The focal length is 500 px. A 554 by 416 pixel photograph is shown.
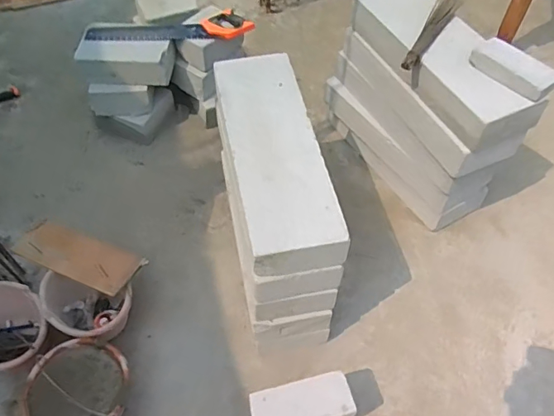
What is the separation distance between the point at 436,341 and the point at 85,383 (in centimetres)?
94.8

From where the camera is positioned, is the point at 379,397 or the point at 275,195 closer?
the point at 275,195

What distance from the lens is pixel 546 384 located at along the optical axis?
4.367ft

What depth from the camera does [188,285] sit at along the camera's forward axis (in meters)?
1.43

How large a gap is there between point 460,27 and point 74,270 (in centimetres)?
122.7

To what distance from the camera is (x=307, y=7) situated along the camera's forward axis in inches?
96.35

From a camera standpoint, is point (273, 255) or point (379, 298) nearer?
point (273, 255)

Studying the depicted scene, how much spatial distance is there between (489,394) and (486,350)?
125 mm

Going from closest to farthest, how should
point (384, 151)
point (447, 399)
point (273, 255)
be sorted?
point (273, 255) < point (447, 399) < point (384, 151)

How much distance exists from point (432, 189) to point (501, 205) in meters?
0.36

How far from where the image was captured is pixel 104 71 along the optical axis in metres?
1.65

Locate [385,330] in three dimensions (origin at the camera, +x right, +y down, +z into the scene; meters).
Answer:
(0.310, 0.350, 1.409)

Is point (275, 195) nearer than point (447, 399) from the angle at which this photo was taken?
Yes

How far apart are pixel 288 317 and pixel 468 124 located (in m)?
0.65

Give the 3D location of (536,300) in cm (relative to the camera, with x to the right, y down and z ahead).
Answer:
(76.9, 27.6, 148.1)

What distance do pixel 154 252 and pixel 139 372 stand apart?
431 mm

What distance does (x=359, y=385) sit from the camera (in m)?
1.31

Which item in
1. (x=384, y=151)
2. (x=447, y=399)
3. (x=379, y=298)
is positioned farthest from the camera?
(x=384, y=151)

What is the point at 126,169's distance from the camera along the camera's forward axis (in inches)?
71.21

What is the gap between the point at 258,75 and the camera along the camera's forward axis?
50.30 inches

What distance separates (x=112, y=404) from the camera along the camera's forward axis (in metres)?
1.17

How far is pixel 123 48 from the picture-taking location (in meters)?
1.68

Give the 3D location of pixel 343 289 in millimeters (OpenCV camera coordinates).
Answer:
(193, 237, 1439)
